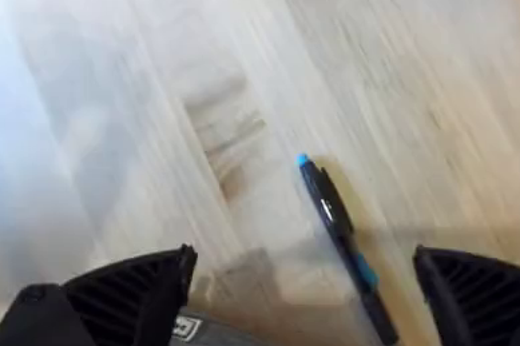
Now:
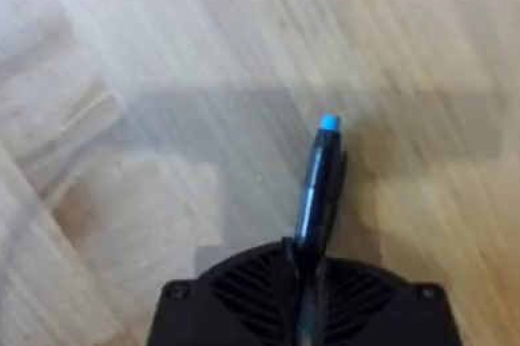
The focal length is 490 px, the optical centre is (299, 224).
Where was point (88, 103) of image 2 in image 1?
[249, 123]
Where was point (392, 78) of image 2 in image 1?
[433, 117]
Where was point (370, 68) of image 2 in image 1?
[420, 111]
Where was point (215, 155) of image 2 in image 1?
[318, 158]
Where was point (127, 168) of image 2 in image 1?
[265, 161]
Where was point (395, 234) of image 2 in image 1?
[432, 220]
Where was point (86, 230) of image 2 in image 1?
[236, 195]
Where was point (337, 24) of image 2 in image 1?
[400, 84]
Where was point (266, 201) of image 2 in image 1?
[346, 188]
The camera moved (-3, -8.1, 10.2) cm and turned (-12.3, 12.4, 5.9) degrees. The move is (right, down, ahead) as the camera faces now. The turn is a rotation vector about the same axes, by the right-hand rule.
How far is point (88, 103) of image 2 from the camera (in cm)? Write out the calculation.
In image 1: (249, 123)
Lens distortion: small
With the camera's turn undone = (249, 123) rotated by (12.3, -12.4, -5.9) degrees = (112, 10)
Shift in y = 10 - 103 = -93 px
Pixels from centre = 10 - 224 = -214 px
Depth = (focal length * move down - pixels from centre * move ahead) / shift = (490 * (-8.1) - (-214) * 10.2) / (-93) = (-3969 - (-2182.8)) / (-93) = -1786.2 / (-93) = 19.2 cm
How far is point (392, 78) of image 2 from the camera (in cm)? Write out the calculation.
In image 1: (433, 117)
Lens distortion: small
With the camera's turn undone = (433, 117) rotated by (12.3, -12.4, -5.9) degrees = (312, -4)
Shift in y = -4 - 78 = -82 px
Pixels from centre = -4 - 224 = -228 px
Depth = (focal length * move down - pixels from centre * move ahead) / shift = (490 * (-8.1) - (-228) * 10.2) / (-82) = (-3969 - (-2325.6)) / (-82) = -1643.4 / (-82) = 20.0 cm
